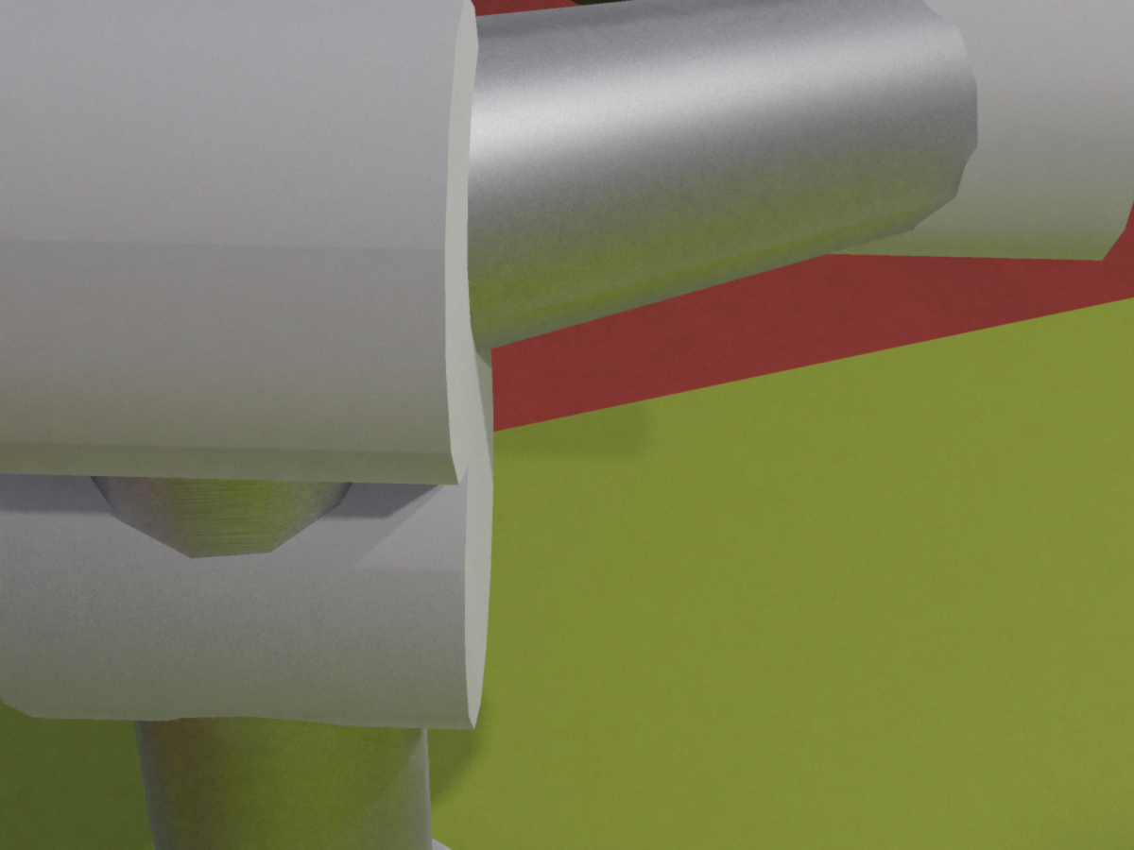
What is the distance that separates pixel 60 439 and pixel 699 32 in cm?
17.9

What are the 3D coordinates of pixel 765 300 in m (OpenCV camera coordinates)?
(0.281, -0.176, 2.352)

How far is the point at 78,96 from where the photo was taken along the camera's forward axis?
0.288 m

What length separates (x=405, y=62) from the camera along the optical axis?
293 millimetres

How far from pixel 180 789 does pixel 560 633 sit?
279 millimetres

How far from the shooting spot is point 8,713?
623 mm

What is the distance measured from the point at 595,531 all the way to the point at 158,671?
377 mm

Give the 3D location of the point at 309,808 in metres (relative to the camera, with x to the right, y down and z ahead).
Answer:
(-0.062, 0.092, 0.400)

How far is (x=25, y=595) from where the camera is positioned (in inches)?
13.88

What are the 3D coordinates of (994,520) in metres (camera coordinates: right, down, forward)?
(0.189, 0.042, 0.736)

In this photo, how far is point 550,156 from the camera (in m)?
0.346

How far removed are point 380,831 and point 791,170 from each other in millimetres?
193

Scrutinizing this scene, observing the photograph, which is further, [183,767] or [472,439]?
[183,767]

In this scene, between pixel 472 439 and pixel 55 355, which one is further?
pixel 472 439

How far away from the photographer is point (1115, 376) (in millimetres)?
844

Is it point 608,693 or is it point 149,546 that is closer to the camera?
point 149,546

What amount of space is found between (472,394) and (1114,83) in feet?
0.699

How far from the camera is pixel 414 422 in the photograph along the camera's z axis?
0.301 m

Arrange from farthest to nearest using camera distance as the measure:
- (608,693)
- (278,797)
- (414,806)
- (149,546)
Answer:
(608,693), (414,806), (278,797), (149,546)

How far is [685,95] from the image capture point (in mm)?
377

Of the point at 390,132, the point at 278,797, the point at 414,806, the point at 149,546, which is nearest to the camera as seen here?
the point at 390,132

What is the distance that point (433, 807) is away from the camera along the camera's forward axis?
0.585 m

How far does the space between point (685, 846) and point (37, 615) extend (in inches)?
11.23
